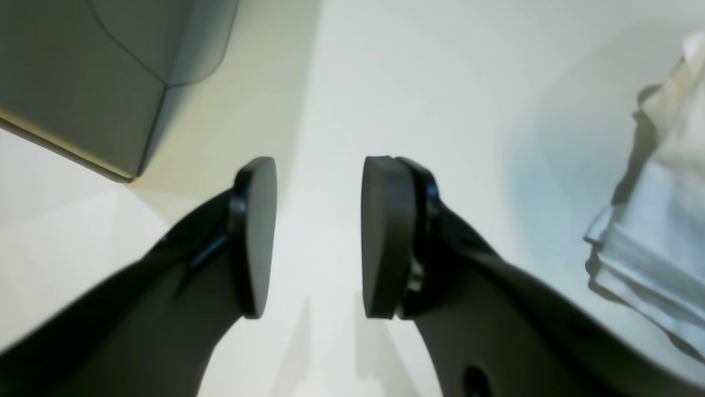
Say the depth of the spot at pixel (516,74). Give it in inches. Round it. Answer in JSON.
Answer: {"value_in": 10}
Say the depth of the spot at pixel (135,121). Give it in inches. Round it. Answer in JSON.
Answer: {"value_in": 13}
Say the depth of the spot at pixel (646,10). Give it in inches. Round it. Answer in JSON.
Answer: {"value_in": 10}
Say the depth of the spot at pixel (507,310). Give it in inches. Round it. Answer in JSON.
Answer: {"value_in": 3}
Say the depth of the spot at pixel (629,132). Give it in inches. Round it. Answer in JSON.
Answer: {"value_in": 9}
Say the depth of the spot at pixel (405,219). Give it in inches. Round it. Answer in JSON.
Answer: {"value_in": 3}
